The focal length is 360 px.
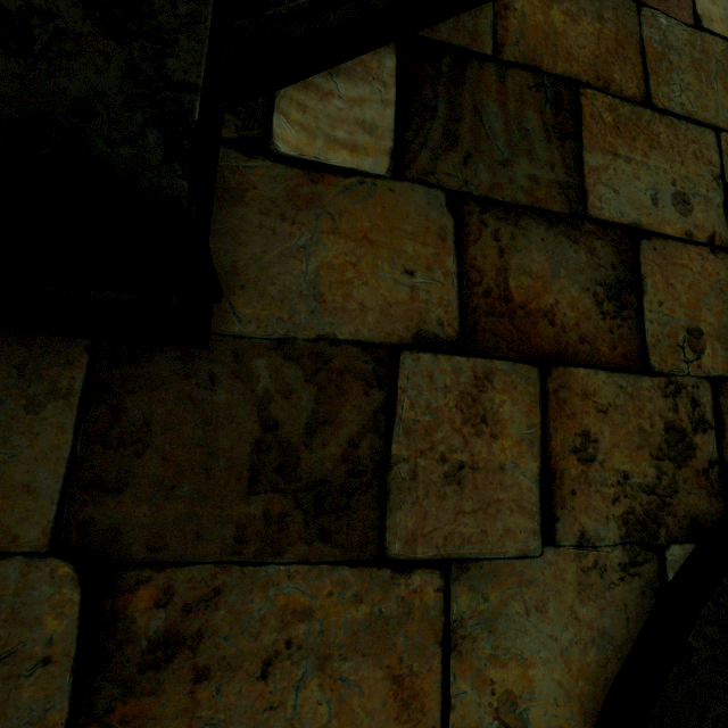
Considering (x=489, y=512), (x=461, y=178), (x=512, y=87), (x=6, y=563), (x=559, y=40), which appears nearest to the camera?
(x=6, y=563)

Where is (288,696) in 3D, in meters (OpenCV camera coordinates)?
(-0.21, 0.92, 1.01)

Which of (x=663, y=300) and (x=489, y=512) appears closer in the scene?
(x=489, y=512)

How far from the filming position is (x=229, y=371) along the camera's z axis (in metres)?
1.11

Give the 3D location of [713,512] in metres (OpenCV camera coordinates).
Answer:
(1.44, 0.61, 1.50)

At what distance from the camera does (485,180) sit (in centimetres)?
148

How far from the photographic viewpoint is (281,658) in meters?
1.02

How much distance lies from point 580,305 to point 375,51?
131 cm

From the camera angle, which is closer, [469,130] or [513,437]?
[513,437]

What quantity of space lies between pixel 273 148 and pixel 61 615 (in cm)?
149

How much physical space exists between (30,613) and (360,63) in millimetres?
2028

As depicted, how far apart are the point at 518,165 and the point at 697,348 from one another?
114 cm

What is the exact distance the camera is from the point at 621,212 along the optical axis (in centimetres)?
164

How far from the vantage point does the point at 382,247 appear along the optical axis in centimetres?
131

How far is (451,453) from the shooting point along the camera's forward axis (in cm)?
125

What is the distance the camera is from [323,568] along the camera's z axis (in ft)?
3.56

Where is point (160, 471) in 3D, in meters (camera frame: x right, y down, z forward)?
(-0.57, 0.30, 1.02)

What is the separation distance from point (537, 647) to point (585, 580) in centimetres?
29

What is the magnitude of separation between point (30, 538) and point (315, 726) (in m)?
0.91

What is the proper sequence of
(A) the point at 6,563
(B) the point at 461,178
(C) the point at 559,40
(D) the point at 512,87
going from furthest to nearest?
(C) the point at 559,40
(D) the point at 512,87
(B) the point at 461,178
(A) the point at 6,563

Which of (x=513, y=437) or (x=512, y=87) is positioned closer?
(x=513, y=437)

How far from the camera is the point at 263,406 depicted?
112cm

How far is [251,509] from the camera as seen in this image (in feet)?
3.48
